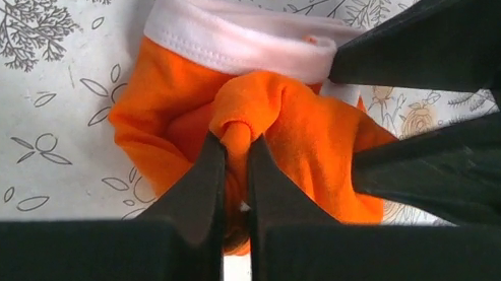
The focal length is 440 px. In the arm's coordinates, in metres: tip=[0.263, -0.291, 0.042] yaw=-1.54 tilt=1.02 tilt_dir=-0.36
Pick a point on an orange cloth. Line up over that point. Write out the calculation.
Orange cloth: pixel (183, 100)
Spot straight below the gripper: (197, 130)
Error right in the picture ≈ -0.017 m
Error up in the picture ≈ 0.013 m
Picture right, in the arm's axes = (cos(yaw), sin(yaw)) = (cos(-1.54), sin(-1.54)) = (0.031, -1.000)
Picture up, in the arm's axes = (-sin(yaw), cos(yaw)) = (1.000, 0.031)
Move = error right × picture right + error up × picture up = -0.017 × (0.031, -1.000) + 0.013 × (1.000, 0.031) = (0.012, 0.017) m
Goal = tip + move = (0.263, -0.291) + (0.012, 0.017) = (0.275, -0.274) m
Distance to move = √(0.012² + 0.017²) = 0.021 m
Lined up before the move (within 0.02 m)? 0.021 ≥ 0.02, so no
